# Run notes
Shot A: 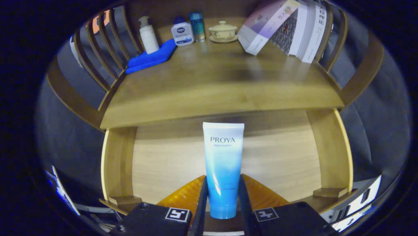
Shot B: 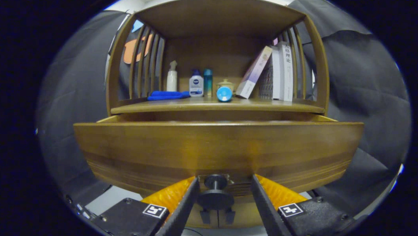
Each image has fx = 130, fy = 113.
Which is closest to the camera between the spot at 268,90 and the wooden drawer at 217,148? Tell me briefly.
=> The wooden drawer at 217,148 is closer to the camera.
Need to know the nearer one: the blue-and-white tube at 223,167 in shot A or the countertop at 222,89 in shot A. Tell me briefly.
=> The nearer one is the blue-and-white tube.
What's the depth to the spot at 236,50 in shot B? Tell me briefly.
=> Maybe 51.9 centimetres.
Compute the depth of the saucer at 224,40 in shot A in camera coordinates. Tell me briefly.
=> About 30.2 centimetres from the camera.
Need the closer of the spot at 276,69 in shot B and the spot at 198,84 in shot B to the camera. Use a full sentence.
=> It looks like the spot at 276,69 in shot B is nearer.
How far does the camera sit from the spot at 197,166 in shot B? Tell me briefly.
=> 13.5 centimetres from the camera.
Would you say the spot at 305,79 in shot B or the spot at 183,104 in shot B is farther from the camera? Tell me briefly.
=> I think the spot at 305,79 in shot B.
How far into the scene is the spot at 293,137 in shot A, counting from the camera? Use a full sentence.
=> The camera is 24.4 centimetres from the spot at 293,137 in shot A.
